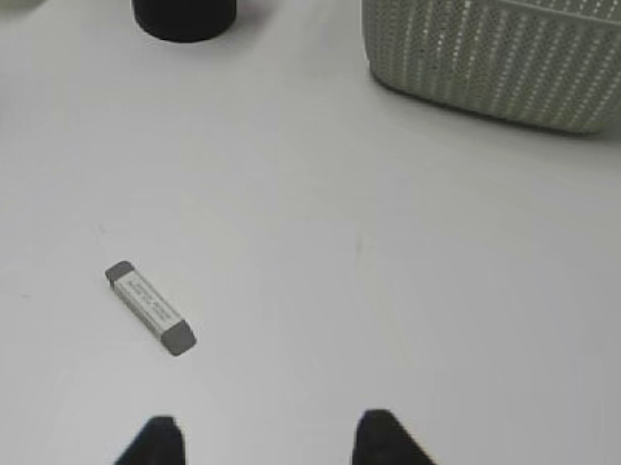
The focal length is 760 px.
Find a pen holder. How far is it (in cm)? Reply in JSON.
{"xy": [181, 0], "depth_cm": 51.0}
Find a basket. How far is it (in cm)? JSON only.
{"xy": [527, 37], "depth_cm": 43.8}
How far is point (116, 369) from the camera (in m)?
0.374
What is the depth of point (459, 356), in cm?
38.7
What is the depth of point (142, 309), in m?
0.384
